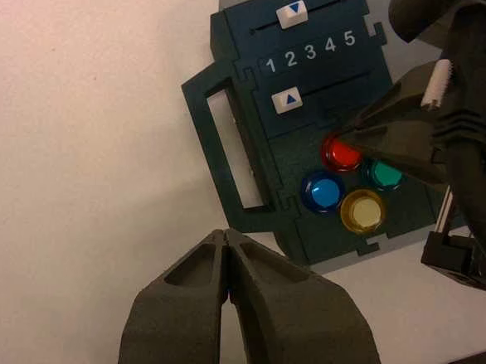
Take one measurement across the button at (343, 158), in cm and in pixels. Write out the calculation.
Physical span ≈ 2.9 cm
Opposite edges: (322, 147), (358, 166)
Span in pixels = √((358 - 322)² + (166 - 147)²) = 41 px
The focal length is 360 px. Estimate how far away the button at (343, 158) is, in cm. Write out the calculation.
Distance = focal length × physical span / span in pixels = 360 × 2.9 / 41 = 25.5 cm
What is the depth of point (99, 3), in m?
0.341
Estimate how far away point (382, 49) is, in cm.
25.7
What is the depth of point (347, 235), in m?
0.266
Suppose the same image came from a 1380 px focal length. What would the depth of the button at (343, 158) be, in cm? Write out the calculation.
Distance = focal length × physical span / span in pixels = 1380 × 2.9 / 41 = 97.6 cm
